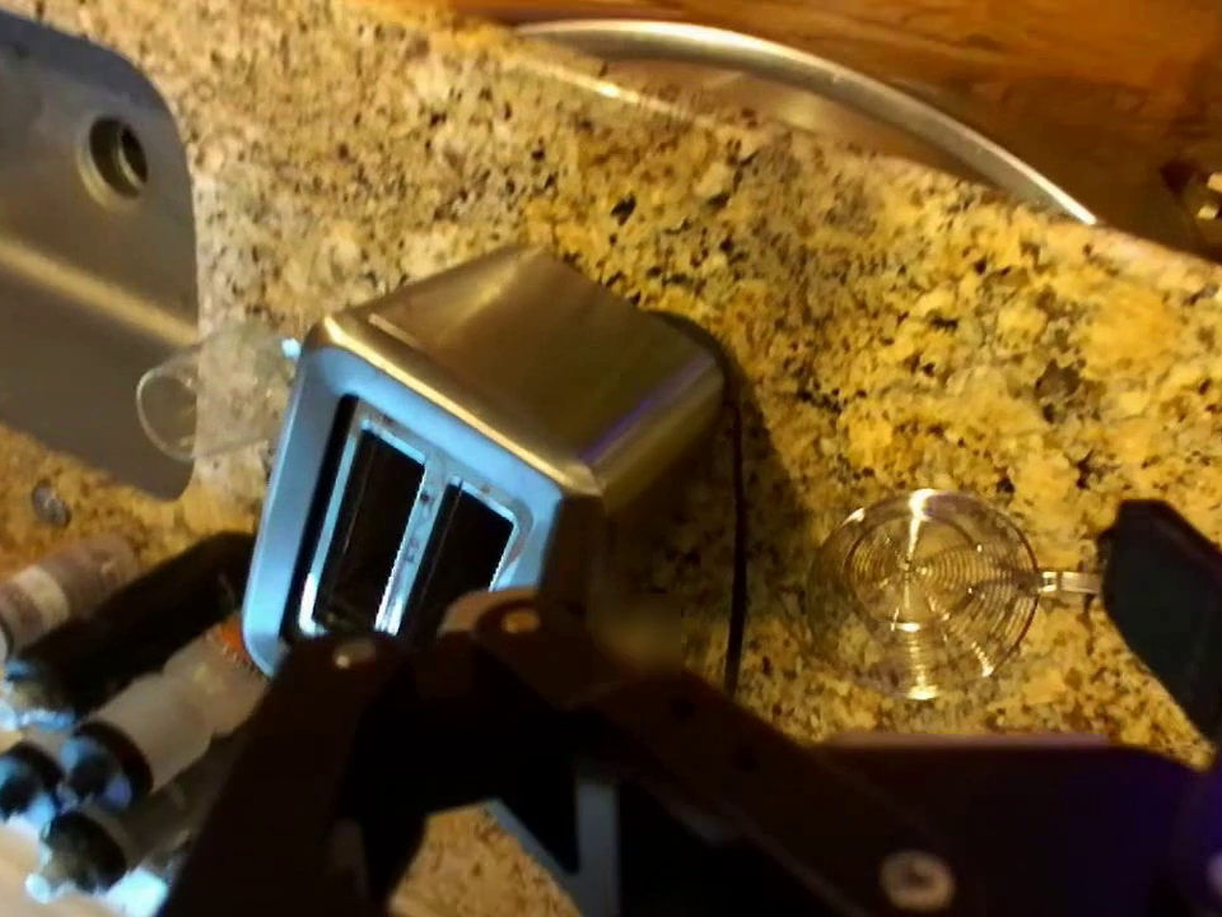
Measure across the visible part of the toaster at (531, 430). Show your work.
True size ≈ 26.5 cm
Endpoints: (270, 485), (724, 390)
Apparent size = √((724 - 270)² + (485 - 390)²) = 464 px
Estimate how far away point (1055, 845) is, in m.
0.08
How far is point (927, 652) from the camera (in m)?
0.62
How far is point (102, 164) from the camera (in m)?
1.06
